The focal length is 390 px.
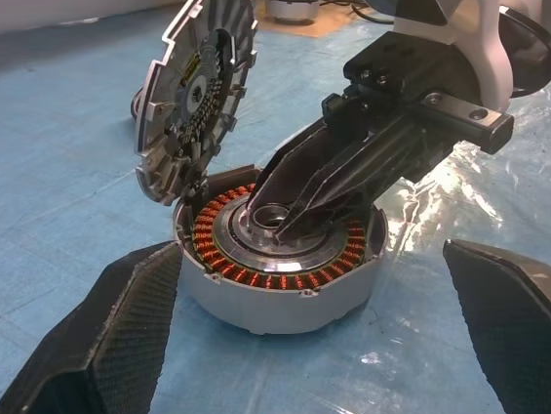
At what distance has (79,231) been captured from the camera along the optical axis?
204mm

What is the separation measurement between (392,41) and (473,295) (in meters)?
0.125

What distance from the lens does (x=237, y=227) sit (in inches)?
6.57

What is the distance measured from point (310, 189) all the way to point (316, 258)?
2.8 centimetres

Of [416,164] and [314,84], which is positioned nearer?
[416,164]

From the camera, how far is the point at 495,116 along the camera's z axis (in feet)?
0.436

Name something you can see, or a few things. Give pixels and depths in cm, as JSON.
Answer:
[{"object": "housing", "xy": [282, 300], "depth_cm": 13.6}]

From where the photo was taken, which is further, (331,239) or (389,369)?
(331,239)

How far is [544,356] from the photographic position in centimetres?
6.5

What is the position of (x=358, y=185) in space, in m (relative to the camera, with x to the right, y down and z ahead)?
(0.032, -0.008, 0.150)

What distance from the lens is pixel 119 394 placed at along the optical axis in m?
0.065

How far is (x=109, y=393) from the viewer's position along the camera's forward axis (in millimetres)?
61

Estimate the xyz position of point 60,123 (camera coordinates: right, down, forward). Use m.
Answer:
(-0.176, -0.069, 0.316)

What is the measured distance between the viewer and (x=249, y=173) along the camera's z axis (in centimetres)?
20.0

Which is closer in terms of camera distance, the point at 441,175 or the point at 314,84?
the point at 441,175

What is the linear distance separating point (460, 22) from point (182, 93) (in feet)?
0.359

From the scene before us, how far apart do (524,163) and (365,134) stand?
179mm

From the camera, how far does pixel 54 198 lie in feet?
0.749
